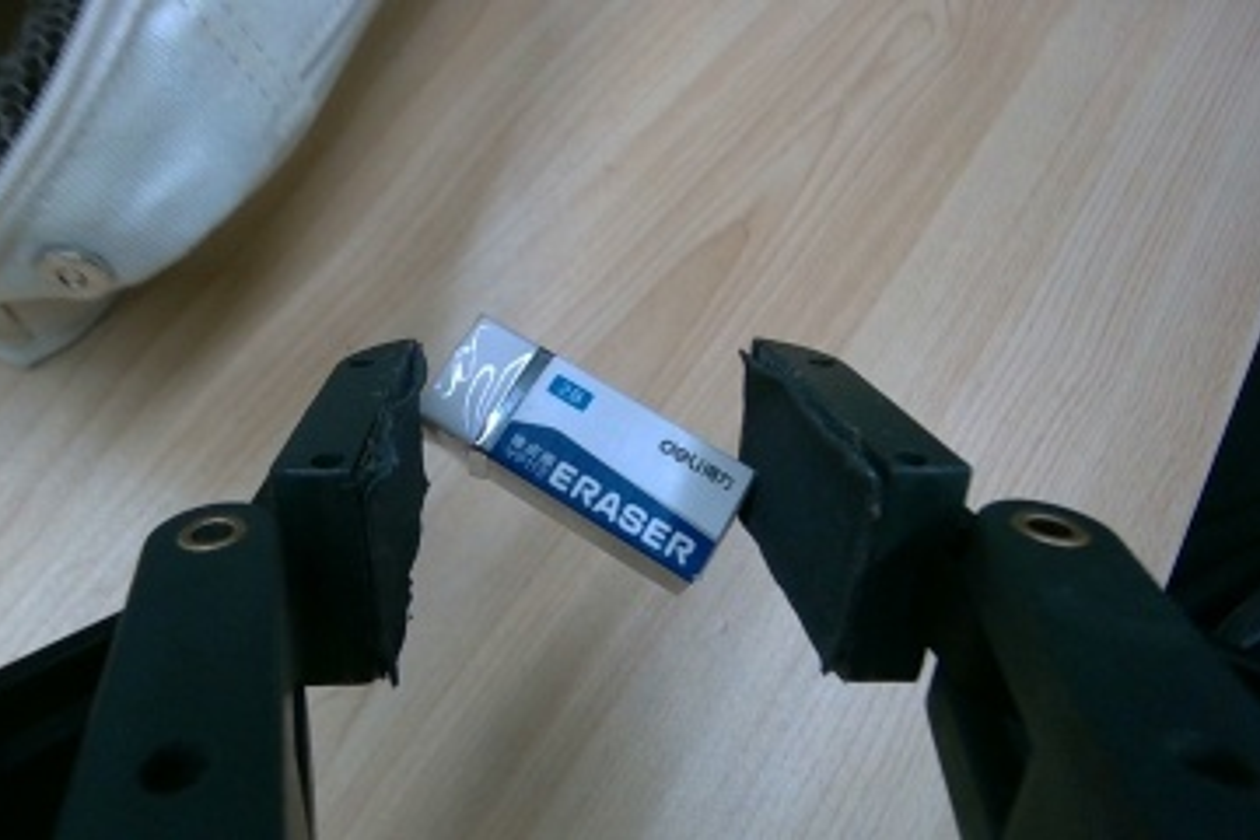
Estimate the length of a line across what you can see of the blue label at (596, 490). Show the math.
True span ≈ 2.6 cm
Edges: (506, 433), (704, 559)
Apparent span = √((704 - 506)² + (559 - 433)²) = 235 px
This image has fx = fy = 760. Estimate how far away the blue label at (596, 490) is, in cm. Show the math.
Depth = focal length × true span / apparent span = 760 × 2.6 / 235 = 8.4 cm
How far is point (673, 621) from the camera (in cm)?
15.5
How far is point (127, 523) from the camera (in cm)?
16.0
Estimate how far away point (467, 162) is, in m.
0.204
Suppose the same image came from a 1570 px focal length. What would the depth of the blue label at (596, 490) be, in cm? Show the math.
Depth = focal length × true span / apparent span = 1570 × 2.6 / 235 = 17.4 cm
